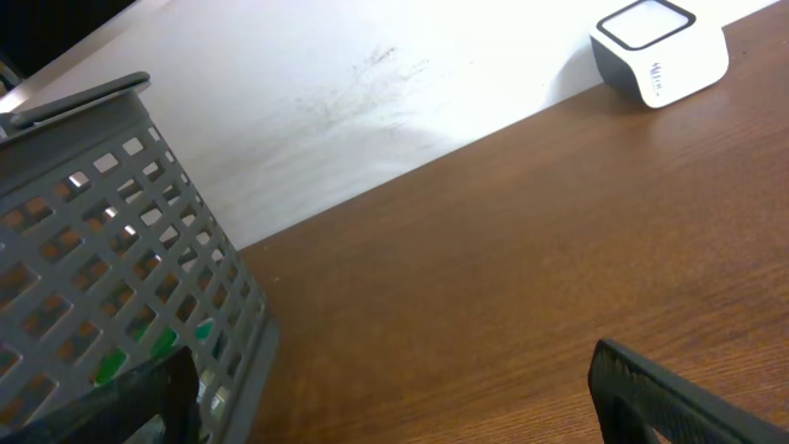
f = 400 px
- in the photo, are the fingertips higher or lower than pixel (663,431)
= higher
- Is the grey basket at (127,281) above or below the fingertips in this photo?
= above
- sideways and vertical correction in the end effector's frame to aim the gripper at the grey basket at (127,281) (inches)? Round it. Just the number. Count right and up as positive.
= [-7, -3]
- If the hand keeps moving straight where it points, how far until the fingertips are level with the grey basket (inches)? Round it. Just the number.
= 6
